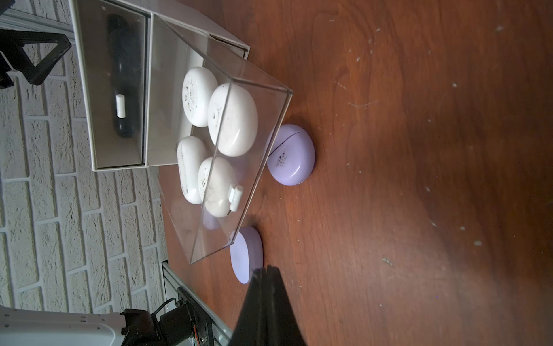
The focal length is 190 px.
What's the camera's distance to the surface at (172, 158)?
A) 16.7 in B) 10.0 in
B
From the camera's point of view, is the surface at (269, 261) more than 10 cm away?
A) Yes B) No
A
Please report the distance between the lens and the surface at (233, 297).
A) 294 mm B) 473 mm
A
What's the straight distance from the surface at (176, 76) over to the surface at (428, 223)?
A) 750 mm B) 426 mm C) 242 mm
C
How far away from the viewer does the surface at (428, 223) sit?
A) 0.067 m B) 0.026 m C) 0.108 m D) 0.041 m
C
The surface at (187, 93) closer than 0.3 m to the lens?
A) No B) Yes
B
